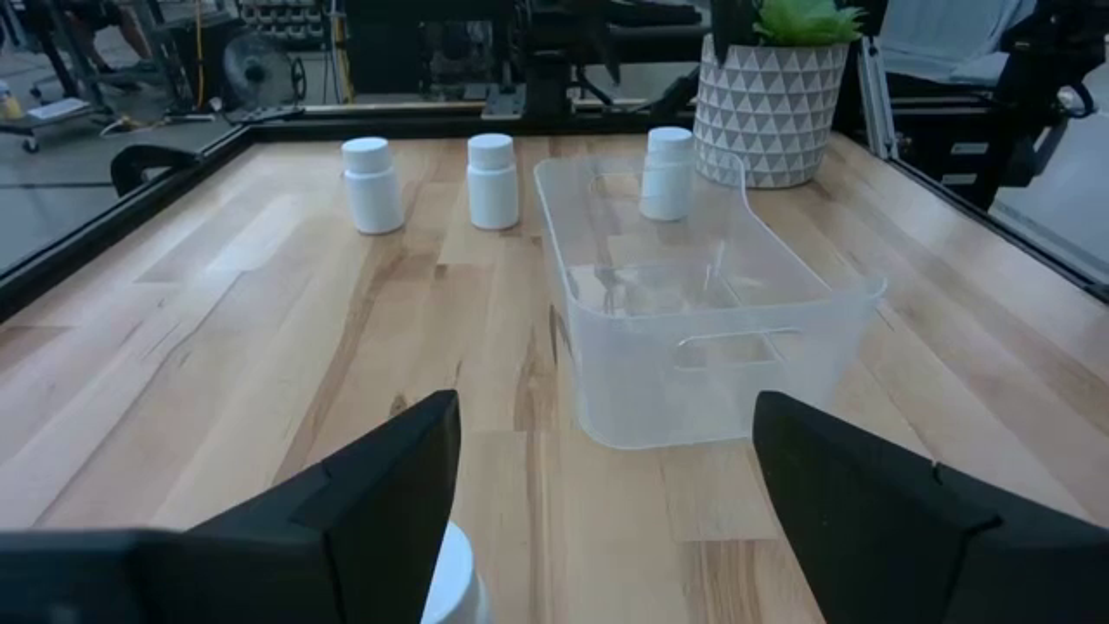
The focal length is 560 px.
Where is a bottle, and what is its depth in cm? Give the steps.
Location: (491, 172)
Edge pixels: (489, 134), (495, 229)
Span in the image = √((495 − 489)² + (229 − 134)²) = 95 px
Physical span ≈ 8.2 cm
Depth = focal length × physical span / span in the image = 560 × 8.2 / 95 = 48.3 cm
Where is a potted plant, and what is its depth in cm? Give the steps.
Location: (775, 44)
Edge pixels: (698, 83), (836, 98)
Span in the image = √((836 − 698)² + (98 − 83)²) = 139 px
Physical span ≈ 14.7 cm
Depth = focal length × physical span / span in the image = 560 × 14.7 / 139 = 59.2 cm
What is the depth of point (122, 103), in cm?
345.7
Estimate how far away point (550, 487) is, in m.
0.266
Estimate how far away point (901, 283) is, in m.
0.443
